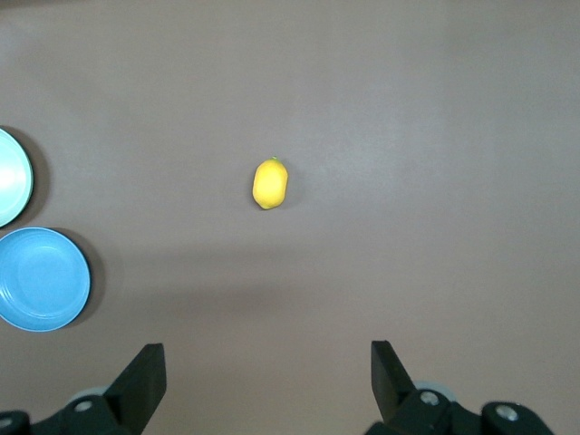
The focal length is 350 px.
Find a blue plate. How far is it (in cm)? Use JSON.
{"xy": [45, 275], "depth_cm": 66.0}
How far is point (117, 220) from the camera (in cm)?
65.8
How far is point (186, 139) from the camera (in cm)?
64.4
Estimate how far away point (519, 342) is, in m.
0.66
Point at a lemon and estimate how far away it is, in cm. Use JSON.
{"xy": [270, 178], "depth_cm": 58.4}
